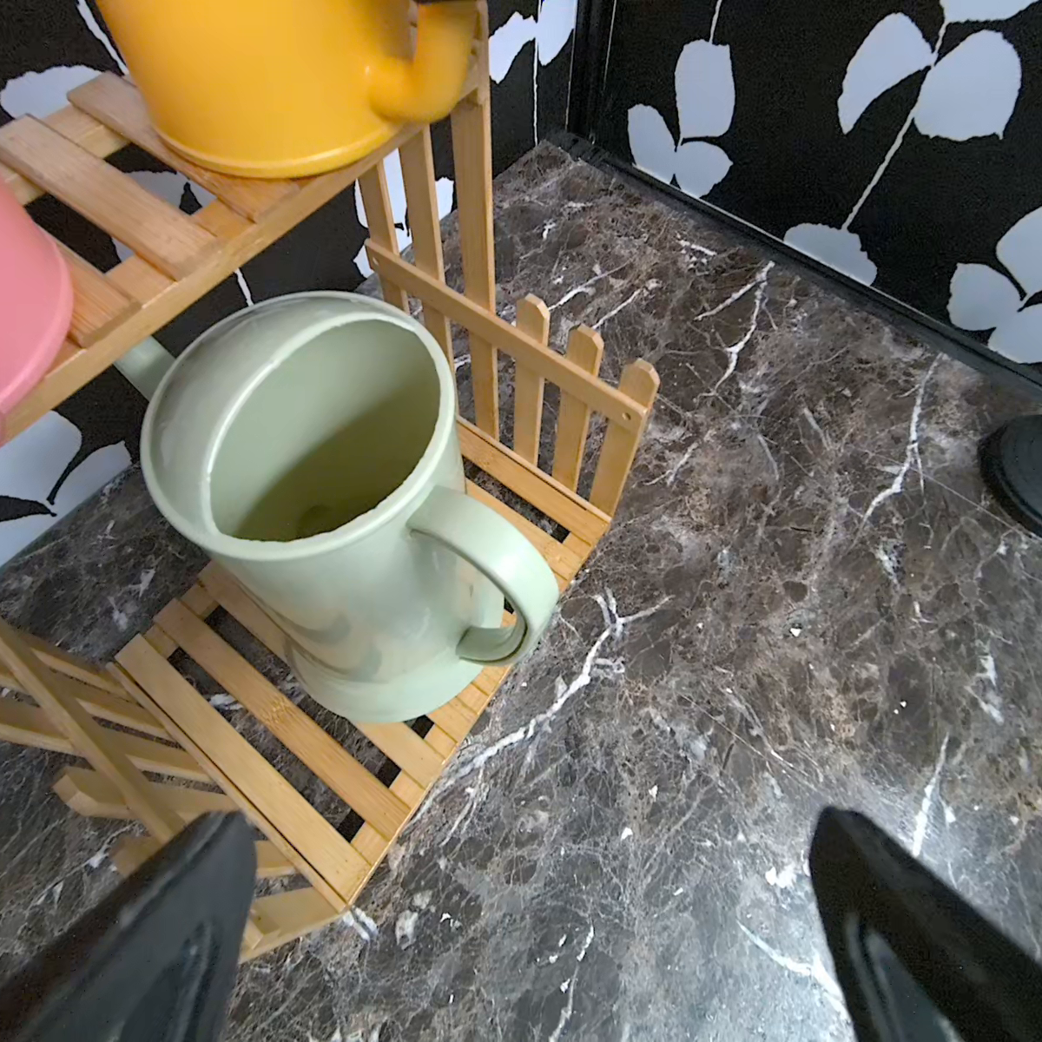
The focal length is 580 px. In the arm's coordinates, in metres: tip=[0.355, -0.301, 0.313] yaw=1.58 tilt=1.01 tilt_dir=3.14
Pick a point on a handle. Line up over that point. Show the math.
Handle: pixel (458, 523)
Where the gripper would land: (525, 866)
Gap right in the picture ~ -0.023 m
Gap up in the picture ~ 0.093 m
Picture right, in the arm's axes = (cos(yaw), sin(yaw)) = (cos(1.58), sin(1.58)) = (-0.009, 1.000)
Picture up, in the arm's axes = (-sin(yaw), cos(yaw)) = (-1.000, -0.009)
Move = gap right * picture right + gap up * picture up = -0.023 * (-0.009, 1.000) + 0.093 * (-1.000, -0.009) = (-0.093, -0.024) m
New position = tip + move = (0.355, -0.301) + (-0.093, -0.024) = (0.262, -0.325) m
Length of the move = sqrt((-0.093)**2 + (-0.024)**2) = 0.096 m
Lined up before the move (within 0.02 m)? 0.096 >= 0.02, so no
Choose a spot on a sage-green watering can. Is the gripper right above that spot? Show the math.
Sage-green watering can: pixel (273, 381)
Where the gripper would land: (525, 866)
Gap right in the picture ~ -0.091 m
Gap up in the picture ~ 0.140 m
Picture right, in the arm's axes = (cos(yaw), sin(yaw)) = (cos(1.58), sin(1.58)) = (-0.009, 1.000)
Picture up, in the arm's axes = (-sin(yaw), cos(yaw)) = (-1.000, -0.009)
Move = gap right * picture right + gap up * picture up = -0.091 * (-0.009, 1.000) + 0.140 * (-1.000, -0.009) = (-0.139, -0.092) m
New position = tip + move = (0.355, -0.301) + (-0.139, -0.092) = (0.216, -0.393) m
Length of the move = sqrt((-0.139)**2 + (-0.092)**2) = 0.167 m
Lined up (within 0.02 m)? 0.167 >= 0.02, so no
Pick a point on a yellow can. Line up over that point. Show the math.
Yellow can: pixel (279, 89)
Where the gripper would land: (525, 866)
Gap right in the picture ~ -0.071 m
Gap up in the picture ~ 0.179 m
Picture right, in the arm's axes = (cos(yaw), sin(yaw)) = (cos(1.58), sin(1.58)) = (-0.009, 1.000)
Picture up, in the arm's axes = (-sin(yaw), cos(yaw)) = (-1.000, -0.009)
Move = gap right * picture right + gap up * picture up = -0.071 * (-0.009, 1.000) + 0.179 * (-1.000, -0.009) = (-0.178, -0.073) m
New position = tip + move = (0.355, -0.301) + (-0.178, -0.073) = (0.177, -0.374) m
Length of the move = sqrt((-0.178)**2 + (-0.073)**2) = 0.192 m
Lined up before the move (within 0.02 m)? 0.192 >= 0.02, so no
